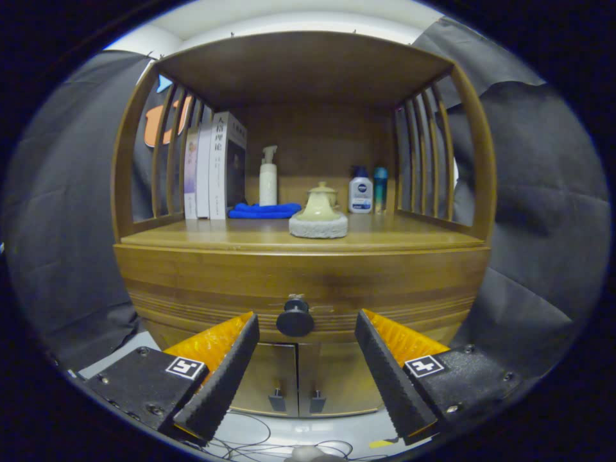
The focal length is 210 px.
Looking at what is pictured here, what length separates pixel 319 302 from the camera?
8.45 inches

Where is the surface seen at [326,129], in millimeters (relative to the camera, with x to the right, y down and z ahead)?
(50, -318, 502)

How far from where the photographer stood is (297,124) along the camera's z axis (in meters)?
0.497

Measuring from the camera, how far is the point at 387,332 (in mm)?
109

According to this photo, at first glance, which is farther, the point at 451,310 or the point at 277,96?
the point at 277,96

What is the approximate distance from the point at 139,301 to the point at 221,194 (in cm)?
28.1

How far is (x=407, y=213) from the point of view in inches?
18.79

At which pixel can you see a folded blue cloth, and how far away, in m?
[265,210], 0.406 m

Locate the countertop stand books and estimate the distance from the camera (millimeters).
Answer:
(212, 168), 374 millimeters

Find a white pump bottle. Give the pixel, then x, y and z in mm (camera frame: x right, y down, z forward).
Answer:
(267, 177), at (-99, -152, 489)

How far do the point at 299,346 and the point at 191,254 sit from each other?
0.185 m

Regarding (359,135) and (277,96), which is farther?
(359,135)

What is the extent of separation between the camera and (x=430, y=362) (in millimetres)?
60

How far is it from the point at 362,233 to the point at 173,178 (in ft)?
1.266

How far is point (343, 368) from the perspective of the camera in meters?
0.236

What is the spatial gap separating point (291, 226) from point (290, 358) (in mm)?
202

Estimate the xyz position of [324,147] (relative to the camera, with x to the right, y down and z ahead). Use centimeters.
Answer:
(4.4, -25.9, 51.4)

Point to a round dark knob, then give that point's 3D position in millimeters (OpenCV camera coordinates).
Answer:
(294, 320), at (-12, 93, 172)

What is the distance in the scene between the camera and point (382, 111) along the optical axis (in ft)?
1.571

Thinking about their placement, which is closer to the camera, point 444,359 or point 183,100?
point 444,359

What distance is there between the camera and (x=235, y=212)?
402 mm
